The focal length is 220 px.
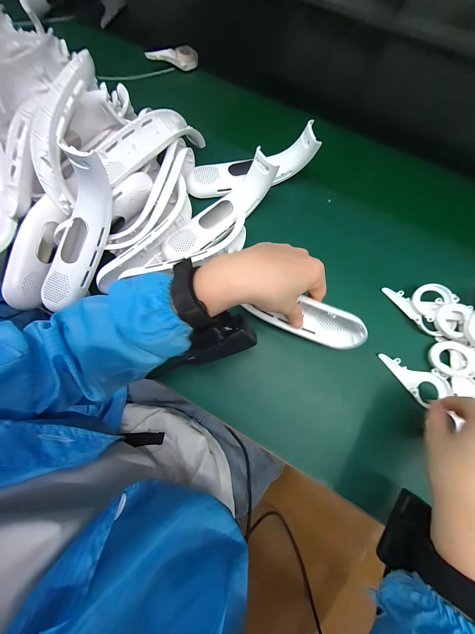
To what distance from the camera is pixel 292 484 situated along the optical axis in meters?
0.506

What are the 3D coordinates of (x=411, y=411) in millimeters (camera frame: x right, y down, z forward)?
(221, 120, 283)

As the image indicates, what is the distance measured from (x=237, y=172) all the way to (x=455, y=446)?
1.390 feet

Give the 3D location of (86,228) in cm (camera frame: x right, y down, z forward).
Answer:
(-19.4, -11.4, 28.6)

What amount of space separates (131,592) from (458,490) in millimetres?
273

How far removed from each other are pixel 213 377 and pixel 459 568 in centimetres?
26.5

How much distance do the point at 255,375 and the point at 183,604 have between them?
8.05 inches

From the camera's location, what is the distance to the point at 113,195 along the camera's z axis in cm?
29.9

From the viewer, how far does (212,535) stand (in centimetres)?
24.0

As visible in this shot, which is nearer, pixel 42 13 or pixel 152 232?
pixel 152 232

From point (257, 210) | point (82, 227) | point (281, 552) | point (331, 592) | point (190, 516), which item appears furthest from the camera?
point (281, 552)

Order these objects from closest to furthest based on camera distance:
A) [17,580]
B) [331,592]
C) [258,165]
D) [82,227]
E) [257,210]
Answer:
[17,580]
[82,227]
[258,165]
[257,210]
[331,592]

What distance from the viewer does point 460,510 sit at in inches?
7.16

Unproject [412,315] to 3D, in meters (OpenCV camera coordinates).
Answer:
(0.238, -0.002, 0.301)

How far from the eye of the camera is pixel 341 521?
44.2 cm

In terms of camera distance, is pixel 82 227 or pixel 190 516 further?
pixel 82 227

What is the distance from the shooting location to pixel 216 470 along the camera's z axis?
1.195 ft

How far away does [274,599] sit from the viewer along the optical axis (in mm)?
414

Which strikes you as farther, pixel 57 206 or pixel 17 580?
pixel 57 206

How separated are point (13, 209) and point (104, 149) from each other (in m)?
0.156

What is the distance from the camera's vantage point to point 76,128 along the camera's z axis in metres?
0.323

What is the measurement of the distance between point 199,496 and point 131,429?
0.194 m

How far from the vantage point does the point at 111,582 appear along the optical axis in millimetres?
160
